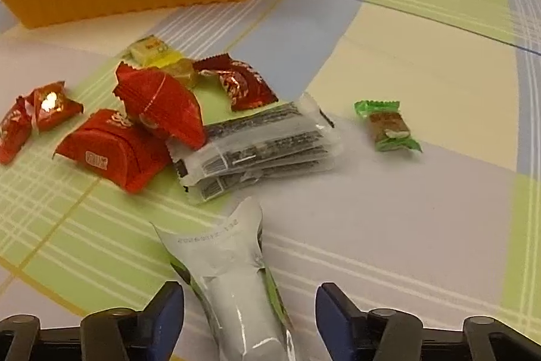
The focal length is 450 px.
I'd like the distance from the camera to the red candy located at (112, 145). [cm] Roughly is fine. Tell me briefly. Approximately 23cm.
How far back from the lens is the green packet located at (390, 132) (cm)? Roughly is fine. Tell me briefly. Somewhere near 24cm.
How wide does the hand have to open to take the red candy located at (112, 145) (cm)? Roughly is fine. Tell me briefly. 3cm, roughly.
